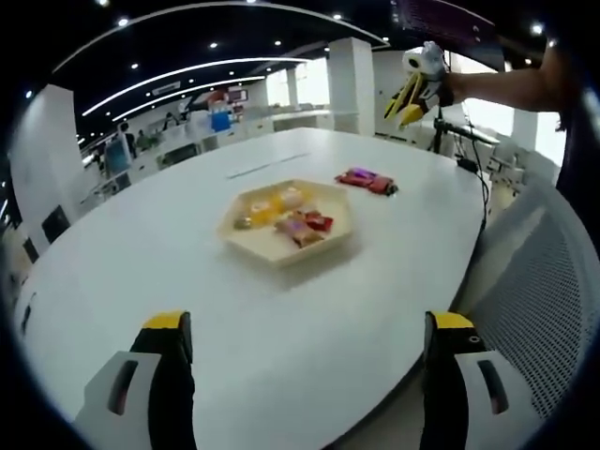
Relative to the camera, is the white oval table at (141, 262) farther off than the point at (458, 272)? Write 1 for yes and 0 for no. 1
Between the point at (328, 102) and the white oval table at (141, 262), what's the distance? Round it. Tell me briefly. 217 inches or so.
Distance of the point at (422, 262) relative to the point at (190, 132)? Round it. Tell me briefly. The distance is about 103 inches.
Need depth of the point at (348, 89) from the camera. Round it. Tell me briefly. Estimated at 142 inches.
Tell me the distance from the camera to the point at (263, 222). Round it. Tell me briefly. 12 inches or so.
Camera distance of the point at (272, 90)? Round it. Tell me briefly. Depth: 191 inches.
